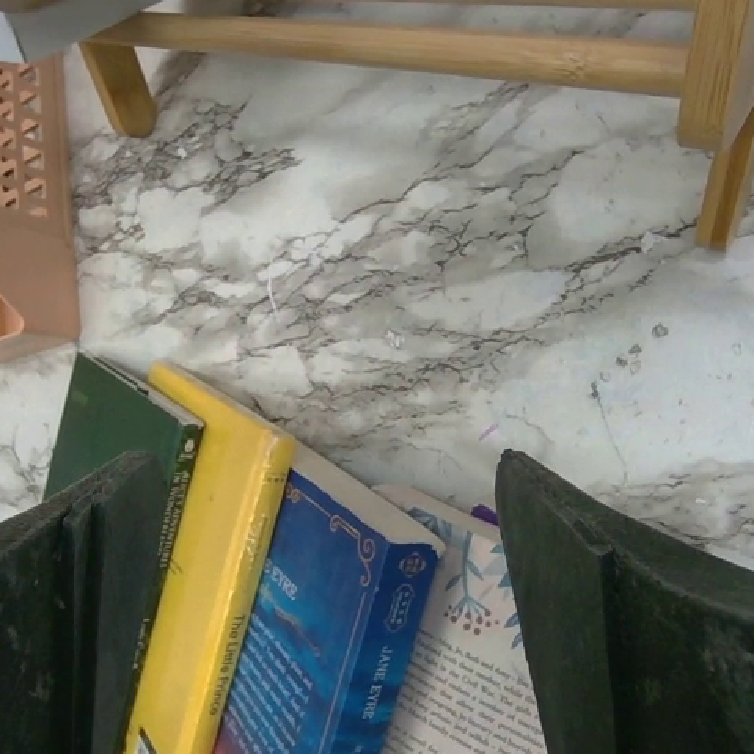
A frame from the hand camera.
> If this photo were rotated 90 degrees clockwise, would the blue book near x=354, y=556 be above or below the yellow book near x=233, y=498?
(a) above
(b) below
(b)
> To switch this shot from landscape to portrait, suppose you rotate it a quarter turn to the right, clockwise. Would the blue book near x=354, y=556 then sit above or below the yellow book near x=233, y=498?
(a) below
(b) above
(a)
